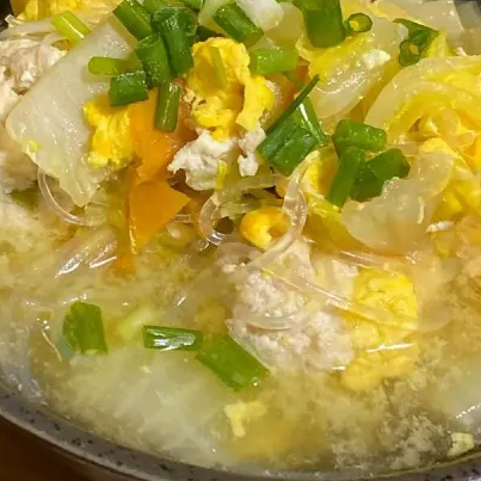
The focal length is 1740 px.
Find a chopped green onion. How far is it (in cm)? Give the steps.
Pixel: (294, 133)
Endpoints: (277, 168), (316, 76)
Span in pixels = sqrt((316 - 277)**2 + (168 - 76)**2) = 100 px
Real span ~ 1.9 cm
Depth = focal length * real span / span in pixels = 1740 * 1.9 / 100 = 33.1 cm
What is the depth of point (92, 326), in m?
0.336
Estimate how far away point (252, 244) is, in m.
0.332
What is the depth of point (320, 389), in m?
0.332
